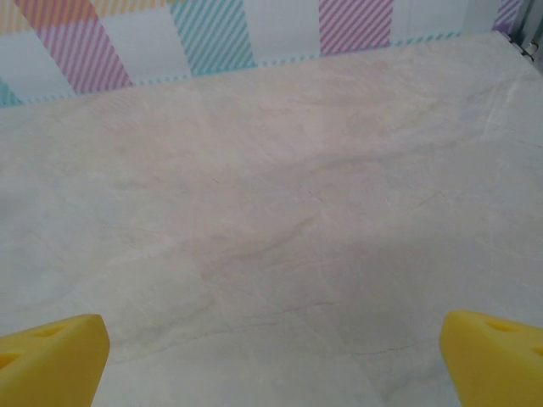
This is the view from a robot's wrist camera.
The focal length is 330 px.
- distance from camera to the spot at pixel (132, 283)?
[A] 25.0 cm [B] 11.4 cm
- A
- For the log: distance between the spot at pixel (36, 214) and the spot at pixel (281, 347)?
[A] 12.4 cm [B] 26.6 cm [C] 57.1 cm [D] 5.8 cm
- B
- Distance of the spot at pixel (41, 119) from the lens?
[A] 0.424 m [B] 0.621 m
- A
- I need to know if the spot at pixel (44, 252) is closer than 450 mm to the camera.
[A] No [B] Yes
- B
